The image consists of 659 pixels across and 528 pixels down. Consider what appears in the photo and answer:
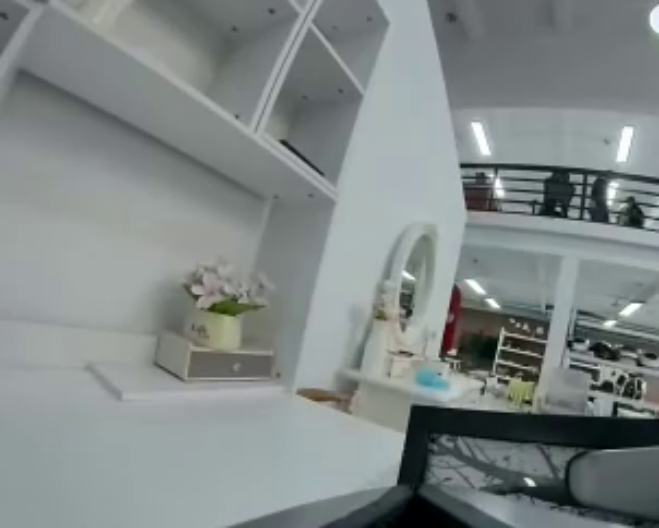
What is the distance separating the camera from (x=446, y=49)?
443.9cm

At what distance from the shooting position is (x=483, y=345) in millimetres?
4324

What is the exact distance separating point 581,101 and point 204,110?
5.061 m

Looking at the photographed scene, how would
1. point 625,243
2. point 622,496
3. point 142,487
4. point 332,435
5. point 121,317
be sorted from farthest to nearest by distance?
point 625,243 → point 121,317 → point 332,435 → point 142,487 → point 622,496

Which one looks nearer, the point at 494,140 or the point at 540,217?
the point at 540,217

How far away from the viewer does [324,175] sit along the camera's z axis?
0.876m

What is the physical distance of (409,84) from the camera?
60.83 inches

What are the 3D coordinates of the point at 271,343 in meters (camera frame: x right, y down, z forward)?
(-0.154, 0.202, 0.852)

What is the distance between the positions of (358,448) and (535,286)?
15.297 feet

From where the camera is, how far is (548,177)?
13.239 ft

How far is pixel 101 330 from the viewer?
64.2 centimetres

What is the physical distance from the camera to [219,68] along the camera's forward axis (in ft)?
2.565

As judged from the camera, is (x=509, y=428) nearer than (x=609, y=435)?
No

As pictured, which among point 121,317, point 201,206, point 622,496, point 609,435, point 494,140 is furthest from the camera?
point 494,140

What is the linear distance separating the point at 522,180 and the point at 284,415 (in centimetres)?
487.0

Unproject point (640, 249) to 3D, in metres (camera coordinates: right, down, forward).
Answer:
(3.539, -0.340, 2.810)

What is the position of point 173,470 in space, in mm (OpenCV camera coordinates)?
(-190, 223, 327)

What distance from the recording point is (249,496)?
306mm

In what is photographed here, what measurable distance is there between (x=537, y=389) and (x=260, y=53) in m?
3.823

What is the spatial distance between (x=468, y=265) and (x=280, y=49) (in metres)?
4.555

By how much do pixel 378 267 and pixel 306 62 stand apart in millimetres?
924

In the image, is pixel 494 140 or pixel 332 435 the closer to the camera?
pixel 332 435

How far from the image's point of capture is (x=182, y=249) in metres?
0.804
